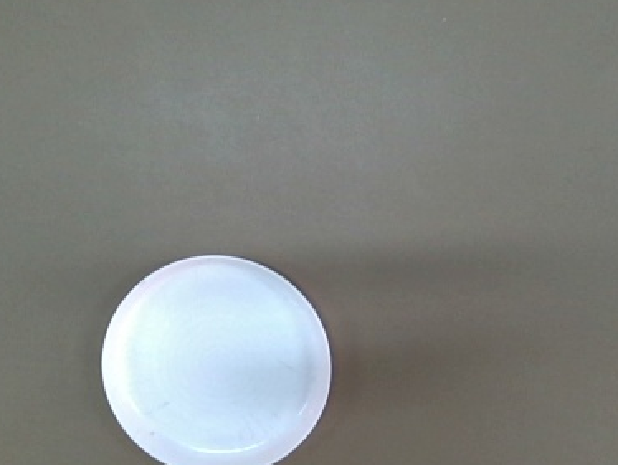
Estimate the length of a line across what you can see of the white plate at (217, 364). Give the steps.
True size ≈ 18.3 cm
Opposite edges: (103, 365), (329, 365)
Size in pixels = 329 - 103 = 226 px
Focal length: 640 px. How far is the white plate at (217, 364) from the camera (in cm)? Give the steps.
Depth = focal length · true size / size in pixels = 640 · 18.3 / 226 = 51.8 cm
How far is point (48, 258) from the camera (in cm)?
51.8
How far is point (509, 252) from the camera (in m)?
0.517
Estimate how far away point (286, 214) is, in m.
0.512
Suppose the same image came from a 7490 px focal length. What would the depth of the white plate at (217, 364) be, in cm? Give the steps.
Depth = focal length · true size / size in pixels = 7490 · 18.3 / 226 = 606.5 cm
